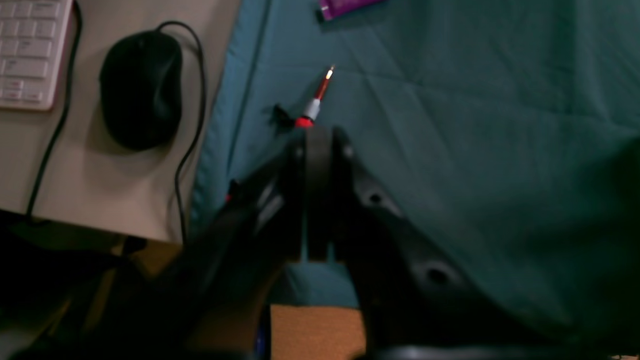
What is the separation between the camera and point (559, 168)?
10.18 inches

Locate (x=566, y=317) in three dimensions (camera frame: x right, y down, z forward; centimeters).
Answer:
(18.5, 10.3, 23.4)

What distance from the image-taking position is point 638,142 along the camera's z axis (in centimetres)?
26.2

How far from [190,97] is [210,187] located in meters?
0.091

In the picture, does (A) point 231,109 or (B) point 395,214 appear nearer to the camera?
(B) point 395,214

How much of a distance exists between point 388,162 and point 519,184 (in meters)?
0.108

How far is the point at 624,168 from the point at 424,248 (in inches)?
11.88

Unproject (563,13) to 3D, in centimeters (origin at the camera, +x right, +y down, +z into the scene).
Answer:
(23.0, -15.7, 29.2)

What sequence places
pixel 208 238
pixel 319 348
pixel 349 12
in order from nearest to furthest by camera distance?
1. pixel 208 238
2. pixel 349 12
3. pixel 319 348

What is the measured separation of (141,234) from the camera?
252 mm

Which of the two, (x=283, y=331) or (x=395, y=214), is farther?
(x=283, y=331)

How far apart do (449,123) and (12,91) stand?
383mm

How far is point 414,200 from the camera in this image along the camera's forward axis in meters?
0.255

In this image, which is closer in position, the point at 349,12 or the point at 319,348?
the point at 349,12

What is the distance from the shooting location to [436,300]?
5.5cm

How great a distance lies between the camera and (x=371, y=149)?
0.870 feet

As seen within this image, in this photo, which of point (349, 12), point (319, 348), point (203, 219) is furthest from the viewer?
point (319, 348)

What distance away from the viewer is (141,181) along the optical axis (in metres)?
0.261

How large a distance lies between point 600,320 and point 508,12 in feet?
0.892

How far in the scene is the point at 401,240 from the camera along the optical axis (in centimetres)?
6.8

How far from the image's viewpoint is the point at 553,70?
0.279m

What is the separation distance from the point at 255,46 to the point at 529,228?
11.07 inches

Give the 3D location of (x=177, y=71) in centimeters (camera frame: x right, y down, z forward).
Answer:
(-12.3, -9.4, 26.8)
